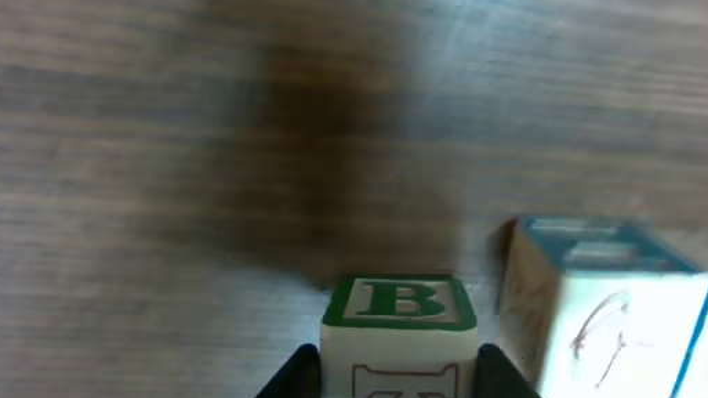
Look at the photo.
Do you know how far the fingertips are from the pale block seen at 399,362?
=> 1.5 cm
